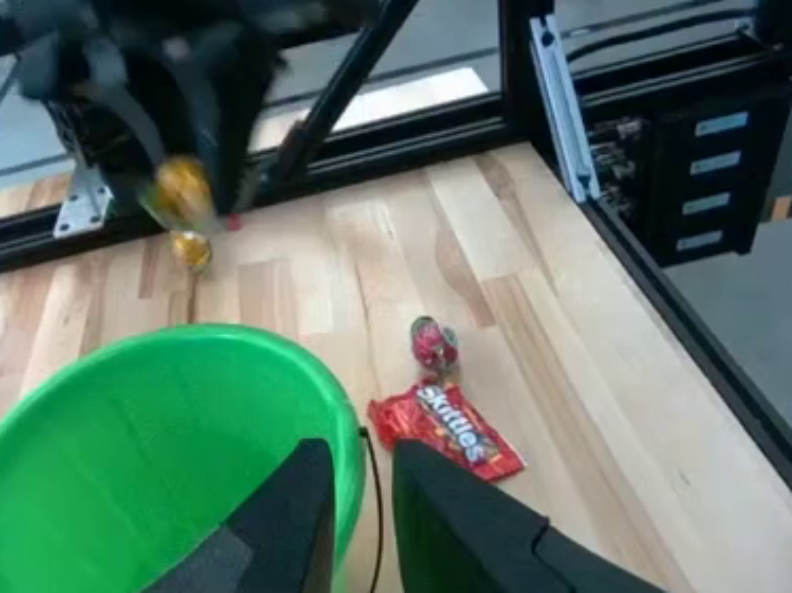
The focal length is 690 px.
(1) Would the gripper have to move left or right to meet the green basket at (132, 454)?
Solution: left
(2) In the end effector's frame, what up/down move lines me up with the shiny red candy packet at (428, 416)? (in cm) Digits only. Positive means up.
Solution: -11.8
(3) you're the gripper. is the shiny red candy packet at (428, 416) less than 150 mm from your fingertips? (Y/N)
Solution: N
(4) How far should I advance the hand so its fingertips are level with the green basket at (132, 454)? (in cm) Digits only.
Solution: 20.5
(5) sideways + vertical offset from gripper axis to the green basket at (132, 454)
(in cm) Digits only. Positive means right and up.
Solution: (-9.4, -11.1)
